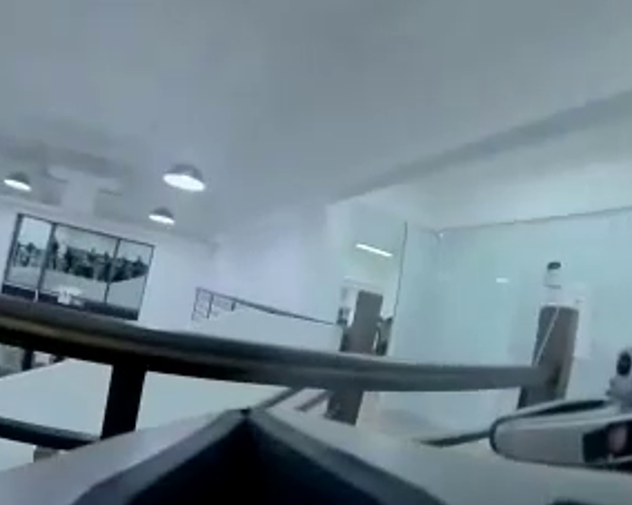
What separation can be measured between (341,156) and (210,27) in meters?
1.760

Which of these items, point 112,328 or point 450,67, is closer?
point 112,328

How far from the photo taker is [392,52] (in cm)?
264.3

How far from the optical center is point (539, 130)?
1.662m

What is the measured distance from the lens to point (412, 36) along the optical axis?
8.061 ft

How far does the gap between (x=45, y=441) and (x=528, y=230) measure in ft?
13.822

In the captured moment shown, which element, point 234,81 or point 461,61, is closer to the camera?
point 461,61

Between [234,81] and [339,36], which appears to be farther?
[234,81]

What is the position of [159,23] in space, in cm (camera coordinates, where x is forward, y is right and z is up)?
(258.2, -139.2, 222.4)

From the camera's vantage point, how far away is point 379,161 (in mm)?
2654

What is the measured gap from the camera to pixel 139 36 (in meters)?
2.710

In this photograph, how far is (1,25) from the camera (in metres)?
2.147

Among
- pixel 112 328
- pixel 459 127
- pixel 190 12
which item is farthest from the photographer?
pixel 190 12

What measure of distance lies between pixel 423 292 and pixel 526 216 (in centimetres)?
155.6

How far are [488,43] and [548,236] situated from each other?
2261 millimetres

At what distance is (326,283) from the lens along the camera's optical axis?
3.659 metres

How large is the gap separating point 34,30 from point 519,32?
4297 millimetres

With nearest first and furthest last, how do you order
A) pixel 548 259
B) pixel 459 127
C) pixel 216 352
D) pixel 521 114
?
pixel 216 352
pixel 521 114
pixel 459 127
pixel 548 259

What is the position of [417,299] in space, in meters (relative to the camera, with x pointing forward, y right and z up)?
(4.398, 1.316, -0.598)

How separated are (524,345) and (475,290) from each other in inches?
34.15

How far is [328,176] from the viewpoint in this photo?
3369 mm

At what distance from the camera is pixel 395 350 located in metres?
4.186

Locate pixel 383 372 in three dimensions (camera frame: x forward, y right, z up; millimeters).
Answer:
(794, 167, -284)
